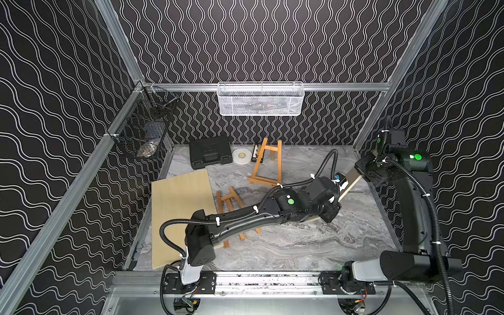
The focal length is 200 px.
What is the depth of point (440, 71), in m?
0.703
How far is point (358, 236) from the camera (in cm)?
88.2
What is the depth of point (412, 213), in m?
0.430
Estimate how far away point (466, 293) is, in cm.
59.9
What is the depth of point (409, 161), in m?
0.458
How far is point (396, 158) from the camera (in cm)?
47.4
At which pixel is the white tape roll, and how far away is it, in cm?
(240, 156), 117.9 cm
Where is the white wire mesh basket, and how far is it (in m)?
(270, 96), 0.611 m
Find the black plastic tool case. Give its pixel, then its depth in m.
(203, 152), 1.120 m
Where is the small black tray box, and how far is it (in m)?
(253, 159), 1.143 m
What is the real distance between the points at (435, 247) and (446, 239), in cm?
40.1
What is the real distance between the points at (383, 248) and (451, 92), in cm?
63.8
